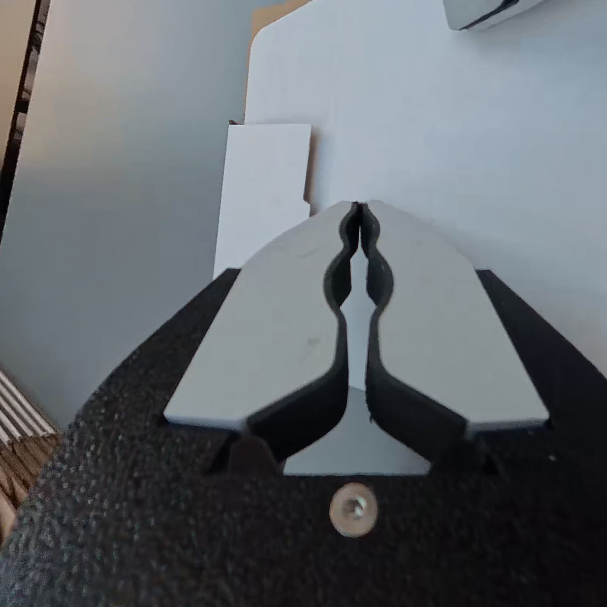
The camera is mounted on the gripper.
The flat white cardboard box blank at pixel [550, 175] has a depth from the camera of 10.7cm.
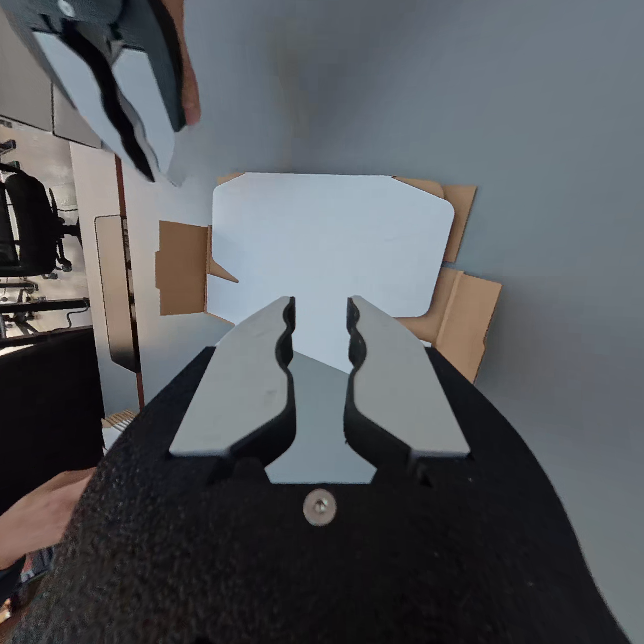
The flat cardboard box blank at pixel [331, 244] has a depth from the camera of 22.8cm.
